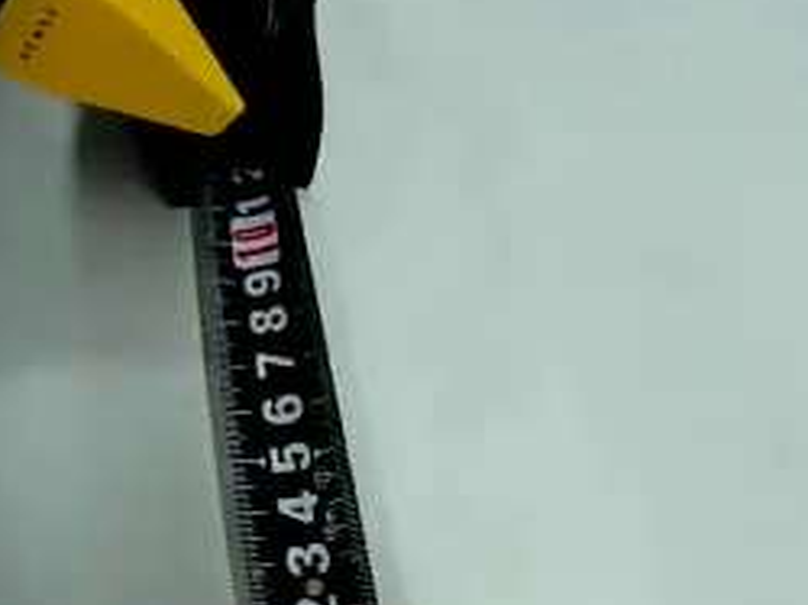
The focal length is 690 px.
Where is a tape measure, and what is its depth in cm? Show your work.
Location: (289, 499)
Endpoints: (220, 461), (345, 442)
Size in pixels = sqrt((345 - 220)^2 + (461 - 442)^2) = 126 px
Physical size ≈ 2.3 cm
Distance = focal length * physical size / size in pixels = 690 * 2.3 / 126 = 12.6 cm
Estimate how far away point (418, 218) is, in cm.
16.8
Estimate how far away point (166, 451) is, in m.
0.147
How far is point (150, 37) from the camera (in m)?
0.114
